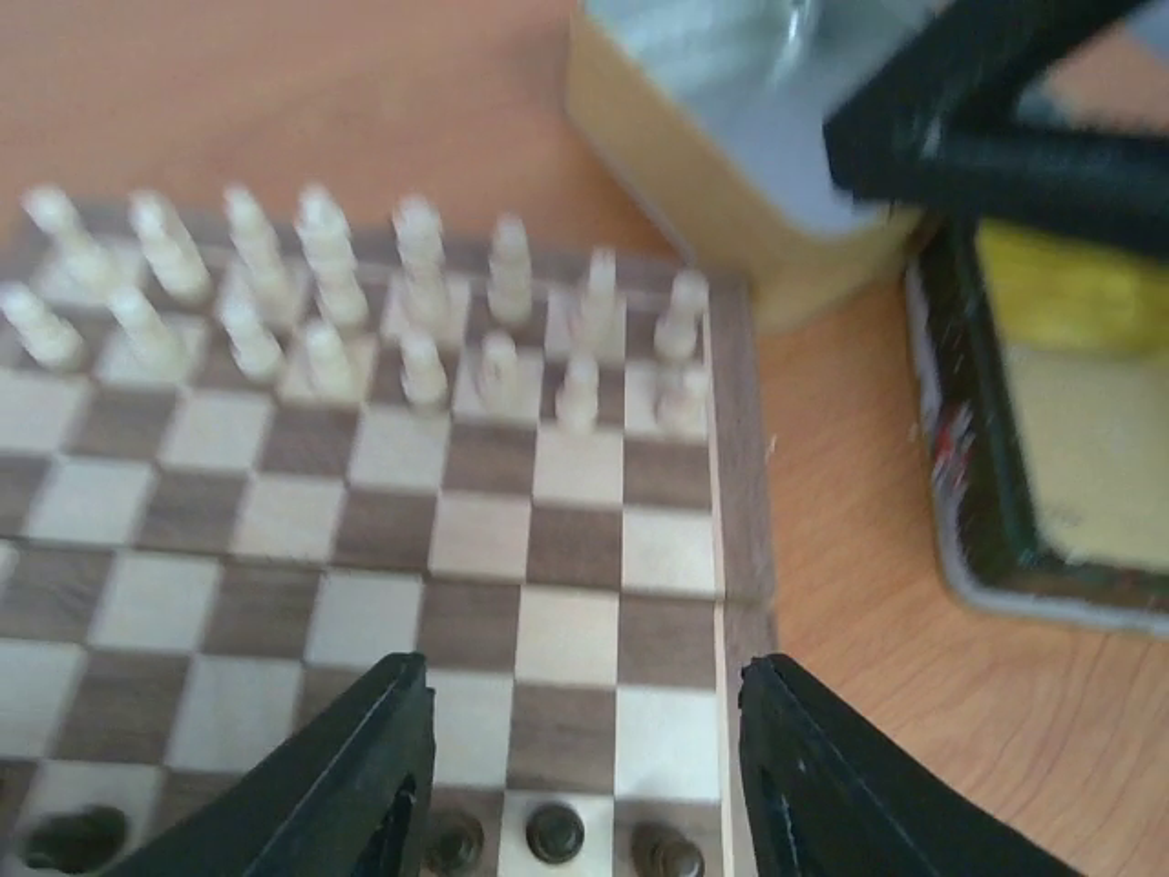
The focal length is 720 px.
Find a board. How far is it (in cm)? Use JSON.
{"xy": [225, 543], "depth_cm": 22.1}
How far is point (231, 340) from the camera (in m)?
0.257
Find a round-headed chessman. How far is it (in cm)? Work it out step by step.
Position in the image: (676, 333)
Opposite edges: (670, 360), (691, 271)
Apparent size = sqrt((691 - 670)^2 + (360 - 271)^2) = 91 px
Actual size ≈ 3.5 cm
Distance = focal length * actual size / apparent size = 720 * 3.5 / 91 = 27.7 cm
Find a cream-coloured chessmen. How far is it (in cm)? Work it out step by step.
Position in the image: (168, 247)
Opposite edges: (140, 192), (195, 301)
Apparent size = sqrt((195 - 140)^2 + (301 - 192)^2) = 122 px
Actual size ≈ 4.2 cm
Distance = focal length * actual size / apparent size = 720 * 4.2 / 122 = 24.8 cm
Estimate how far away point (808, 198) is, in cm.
36.4
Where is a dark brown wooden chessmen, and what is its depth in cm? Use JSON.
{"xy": [79, 841], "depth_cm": 16.8}
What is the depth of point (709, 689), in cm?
21.5
